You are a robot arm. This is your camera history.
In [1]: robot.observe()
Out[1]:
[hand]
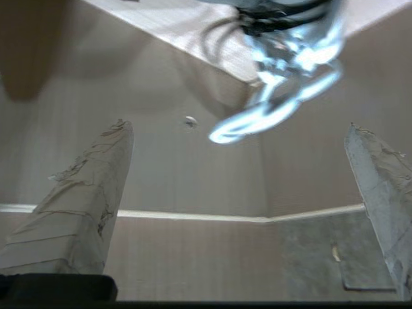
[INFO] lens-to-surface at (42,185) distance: 0.135 metres.
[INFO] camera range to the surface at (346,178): 0.198 metres.
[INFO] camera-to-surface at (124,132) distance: 0.106 metres.
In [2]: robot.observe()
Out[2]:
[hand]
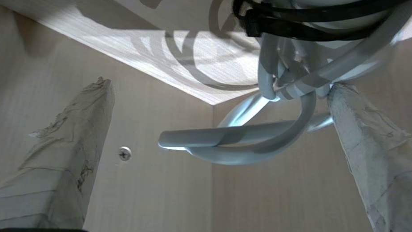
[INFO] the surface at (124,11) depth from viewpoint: 0.125 metres.
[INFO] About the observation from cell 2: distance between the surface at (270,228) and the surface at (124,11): 0.150 metres.
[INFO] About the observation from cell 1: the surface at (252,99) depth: 0.252 metres.
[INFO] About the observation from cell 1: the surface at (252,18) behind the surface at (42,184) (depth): 0.021 metres.
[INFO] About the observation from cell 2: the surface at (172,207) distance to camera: 0.174 metres.
